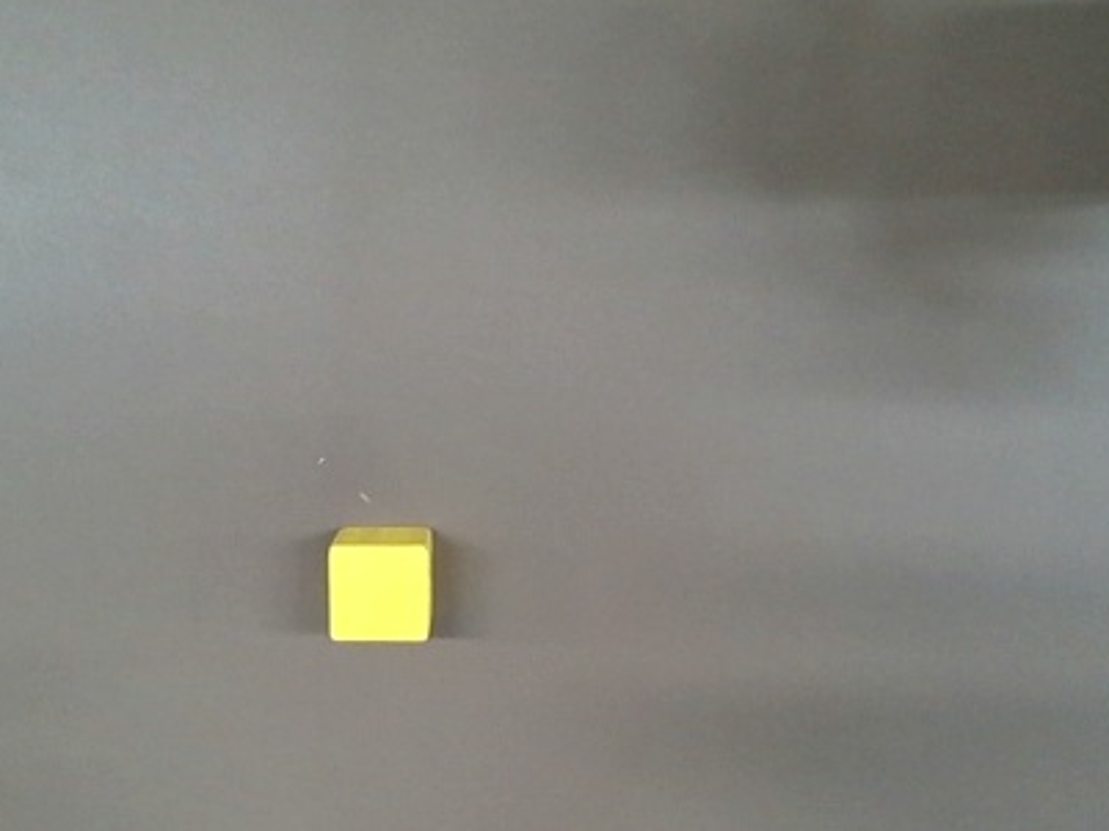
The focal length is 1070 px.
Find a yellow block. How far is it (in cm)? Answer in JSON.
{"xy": [382, 589], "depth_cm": 53.0}
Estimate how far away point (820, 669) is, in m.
0.584
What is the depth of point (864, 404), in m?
0.559
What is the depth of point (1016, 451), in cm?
56.2
